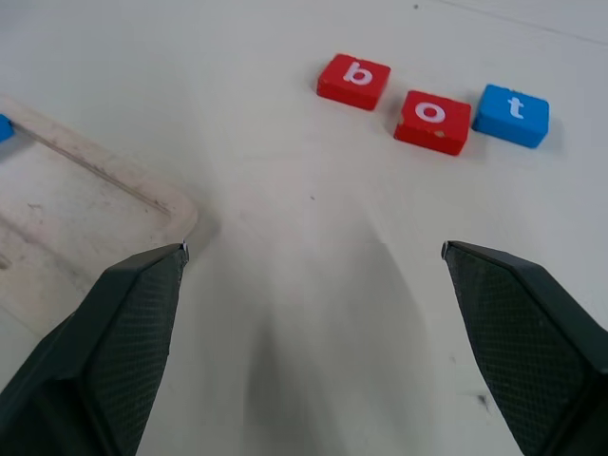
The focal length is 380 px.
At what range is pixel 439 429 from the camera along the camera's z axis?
10.5cm

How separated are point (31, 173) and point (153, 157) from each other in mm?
50

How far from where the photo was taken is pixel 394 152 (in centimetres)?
16.9

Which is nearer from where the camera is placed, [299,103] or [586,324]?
[586,324]

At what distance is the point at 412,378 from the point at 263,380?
45mm

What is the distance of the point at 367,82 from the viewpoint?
0.181 m

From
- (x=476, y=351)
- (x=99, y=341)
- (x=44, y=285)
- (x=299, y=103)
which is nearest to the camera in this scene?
(x=99, y=341)

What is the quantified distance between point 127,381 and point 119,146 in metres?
0.122

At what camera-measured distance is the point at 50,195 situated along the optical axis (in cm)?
14.8

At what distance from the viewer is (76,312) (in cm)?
6.4

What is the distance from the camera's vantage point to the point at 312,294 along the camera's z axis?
127 mm

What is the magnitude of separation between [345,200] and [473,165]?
0.208ft

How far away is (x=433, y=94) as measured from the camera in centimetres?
17.7

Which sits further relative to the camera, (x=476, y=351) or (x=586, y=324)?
(x=476, y=351)

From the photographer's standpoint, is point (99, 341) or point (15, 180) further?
point (15, 180)

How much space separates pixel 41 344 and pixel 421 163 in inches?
5.90

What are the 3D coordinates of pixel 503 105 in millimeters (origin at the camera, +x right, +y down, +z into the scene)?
(96, -57, 174)

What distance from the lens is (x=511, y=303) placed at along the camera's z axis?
0.072 metres

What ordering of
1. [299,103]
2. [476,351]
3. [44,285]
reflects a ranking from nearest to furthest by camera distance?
[476,351] → [44,285] → [299,103]

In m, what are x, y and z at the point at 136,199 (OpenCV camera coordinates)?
(-0.064, -0.011, 0.146)

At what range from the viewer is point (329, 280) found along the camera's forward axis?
0.427ft

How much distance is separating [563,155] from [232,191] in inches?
5.98

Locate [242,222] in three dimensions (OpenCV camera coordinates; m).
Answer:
(-0.021, -0.002, 0.143)
